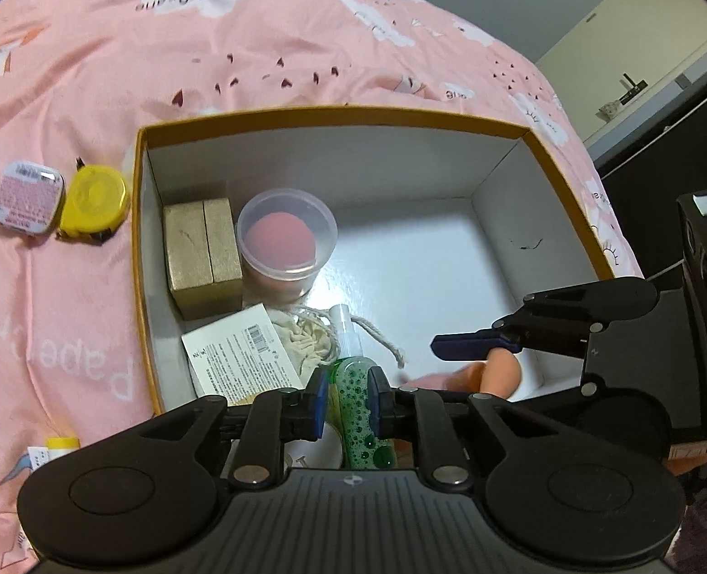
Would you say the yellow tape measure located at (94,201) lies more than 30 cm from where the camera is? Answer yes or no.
No
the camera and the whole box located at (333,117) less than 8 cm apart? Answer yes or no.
No
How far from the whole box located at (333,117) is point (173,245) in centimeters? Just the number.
11.6
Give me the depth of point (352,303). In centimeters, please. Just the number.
25.1
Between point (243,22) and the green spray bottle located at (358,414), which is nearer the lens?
green spray bottle located at (358,414)
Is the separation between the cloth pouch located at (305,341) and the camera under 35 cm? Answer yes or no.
Yes
